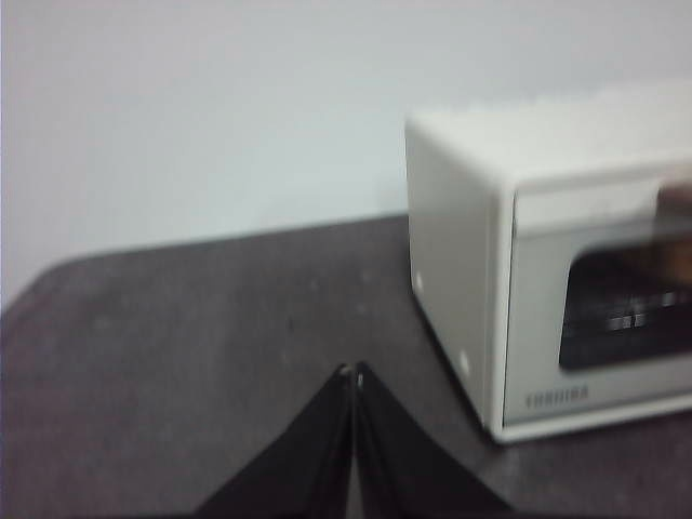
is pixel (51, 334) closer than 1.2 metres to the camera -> Yes
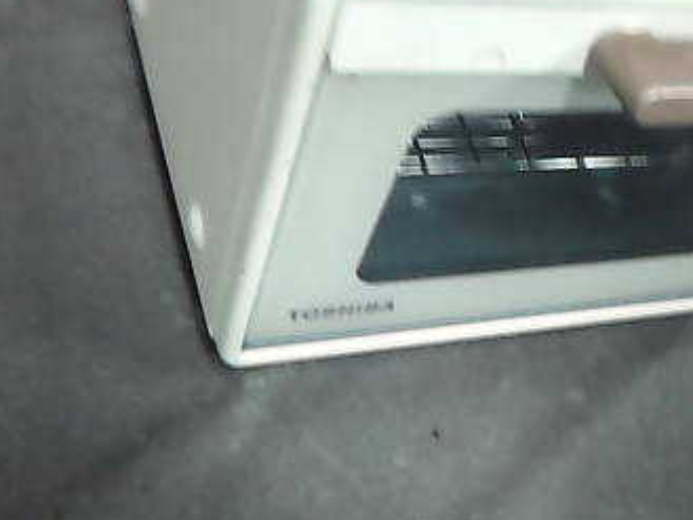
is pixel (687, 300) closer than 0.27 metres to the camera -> No
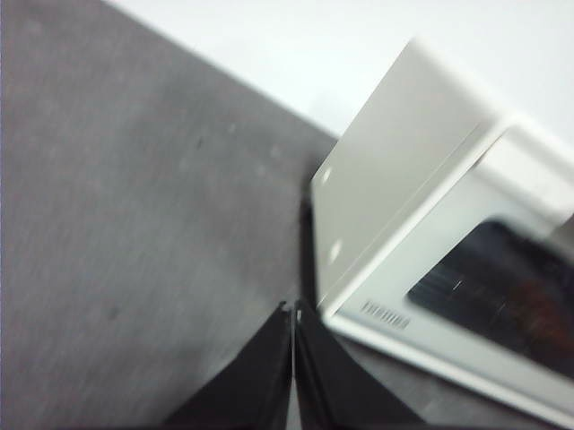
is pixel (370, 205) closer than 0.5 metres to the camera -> Yes
